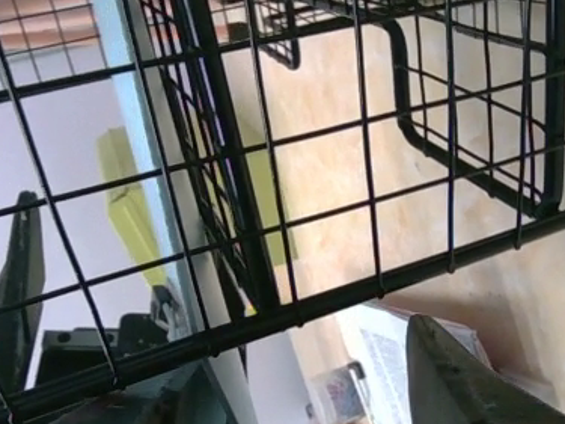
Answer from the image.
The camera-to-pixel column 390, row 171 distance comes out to 439 millimeters.
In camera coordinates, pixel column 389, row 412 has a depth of 567 millimeters.
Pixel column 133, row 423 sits 84 millimeters from the camera.
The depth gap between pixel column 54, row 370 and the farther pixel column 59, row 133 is 812 millimeters.
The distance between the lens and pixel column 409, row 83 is 373 millimeters.
